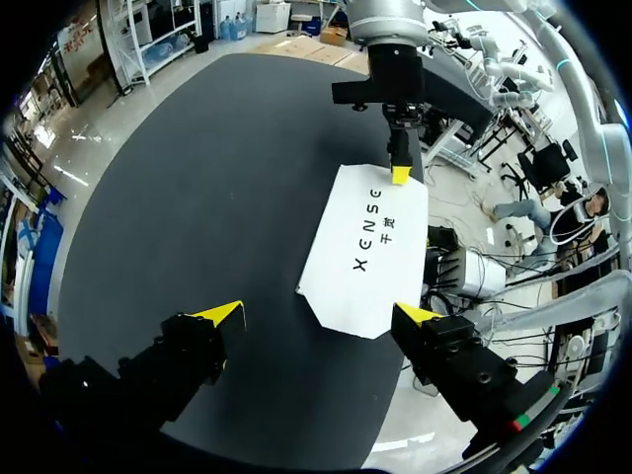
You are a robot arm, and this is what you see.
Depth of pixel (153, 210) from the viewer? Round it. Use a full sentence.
Judging by eye, pixel (153, 210) is 11 inches from the camera.
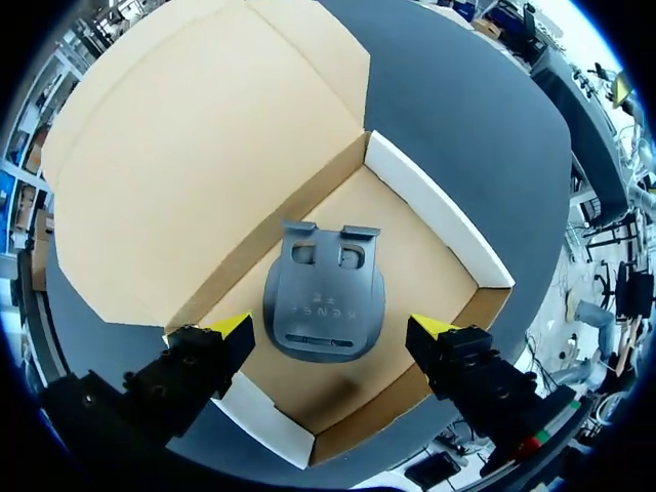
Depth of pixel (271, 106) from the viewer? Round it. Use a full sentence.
Judging by eye, pixel (271, 106) is 4 inches from the camera.
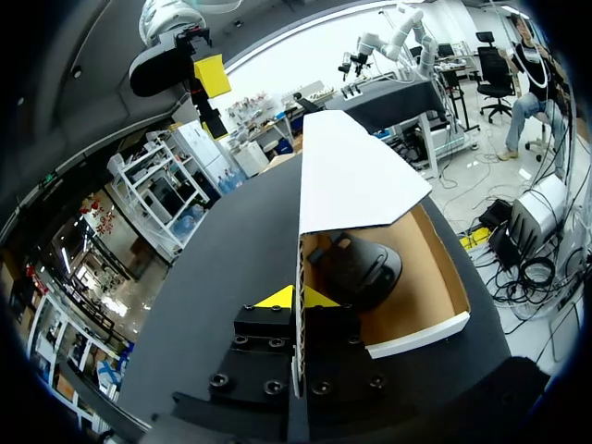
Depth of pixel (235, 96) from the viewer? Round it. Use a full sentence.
Judging by eye, pixel (235, 96) is 163 inches from the camera.
